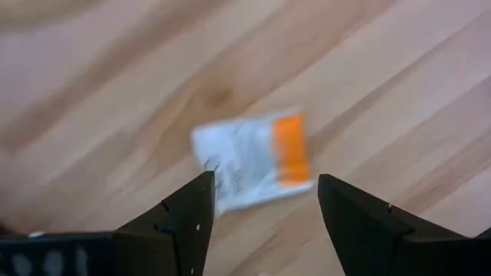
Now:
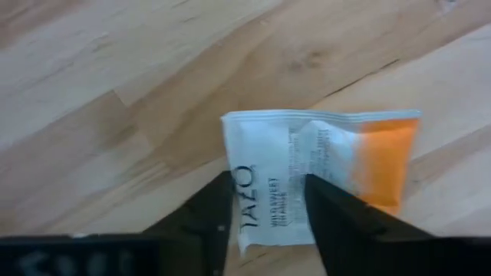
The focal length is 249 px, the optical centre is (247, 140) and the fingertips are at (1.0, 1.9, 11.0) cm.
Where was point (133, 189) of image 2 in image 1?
[139, 183]
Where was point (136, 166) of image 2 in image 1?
[140, 168]
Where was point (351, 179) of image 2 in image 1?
[273, 154]
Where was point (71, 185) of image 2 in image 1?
[104, 185]
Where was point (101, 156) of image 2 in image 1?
[120, 165]
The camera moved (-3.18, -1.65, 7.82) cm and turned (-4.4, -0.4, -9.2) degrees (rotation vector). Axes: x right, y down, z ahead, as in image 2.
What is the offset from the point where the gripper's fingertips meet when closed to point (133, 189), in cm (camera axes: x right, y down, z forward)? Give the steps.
In image 1: (139, 183)
Lens distortion: small
With the camera's turn undone = (139, 183) rotated by (4.4, 0.4, 9.2) degrees = (138, 146)
Disparity in y = 146 - 189 = -43 px
Pixels from centre = 146 - 140 = 6 px
Depth = (focal length * move down - pixels from centre * move ahead) / disparity = (249 * (-1.65) - 6 * 7.82) / (-43) = (-410.85 - 46.92) / (-43) = -457.77 / (-43) = 10.6 cm
Right of the camera = (x - centre x) * depth / focal length = (133 - 247) * 10.6 / 249 = -4.9 cm
Down from the camera = (y - centre y) * depth / focal length = (189 - 140) * 10.6 / 249 = 2.1 cm
Offset = (right, down, depth) - fingertips = (-4.9, 2.1, 10.6) - (1.0, 1.9, 11.0) = (-5.9, 0.2, -0.4) cm
If I closed now, would that point be between the fingertips? no
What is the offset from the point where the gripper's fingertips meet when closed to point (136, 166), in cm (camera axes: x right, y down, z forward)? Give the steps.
In image 1: (140, 168)
Lens distortion: small
With the camera's turn undone = (140, 168) rotated by (4.4, 0.4, 9.2) degrees = (141, 132)
Disparity in y = 132 - 166 = -34 px
Pixels from centre = 132 - 140 = -8 px
Depth = (focal length * move down - pixels from centre * move ahead) / disparity = (249 * (-1.65) - (-8) * 7.82) / (-34) = (-410.85 - (-62.56)) / (-34) = -348.29 / (-34) = 10.2 cm
Right of the camera = (x - centre x) * depth / focal length = (136 - 247) * 10.2 / 249 = -4.5 cm
Down from the camera = (y - centre y) * depth / focal length = (166 - 140) * 10.2 / 249 = 1.1 cm
Offset = (right, down, depth) - fingertips = (-4.5, 1.1, 10.2) - (1.0, 1.9, 11.0) = (-5.5, -0.8, -0.8) cm
If I closed now, would that point be between the fingertips? no
